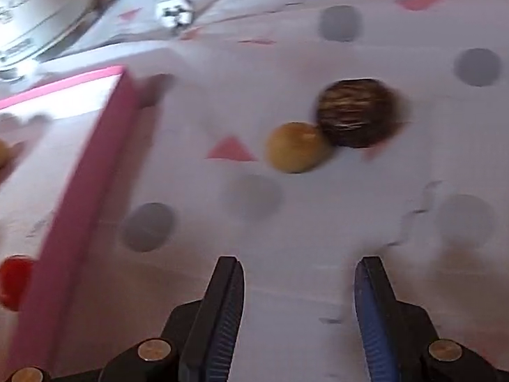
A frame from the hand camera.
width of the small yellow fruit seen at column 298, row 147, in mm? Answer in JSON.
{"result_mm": 29}
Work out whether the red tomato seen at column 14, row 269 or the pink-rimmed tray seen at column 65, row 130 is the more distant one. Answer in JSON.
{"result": "pink-rimmed tray"}
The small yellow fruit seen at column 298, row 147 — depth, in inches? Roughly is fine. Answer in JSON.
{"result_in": 8}
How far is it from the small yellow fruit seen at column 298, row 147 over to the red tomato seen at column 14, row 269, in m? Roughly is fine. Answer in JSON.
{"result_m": 0.16}
